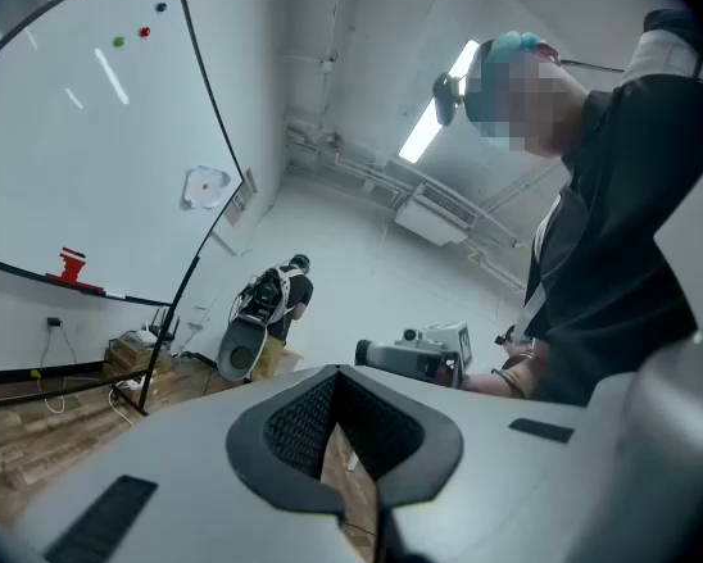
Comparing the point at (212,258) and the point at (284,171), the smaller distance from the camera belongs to the point at (212,258).
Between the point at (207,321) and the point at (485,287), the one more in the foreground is the point at (207,321).
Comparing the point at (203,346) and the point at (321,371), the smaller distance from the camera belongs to the point at (321,371).
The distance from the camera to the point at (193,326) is 2.02 m.
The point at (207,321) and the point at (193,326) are 0.21 m apart.
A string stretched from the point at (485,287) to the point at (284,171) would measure 4.07 m.
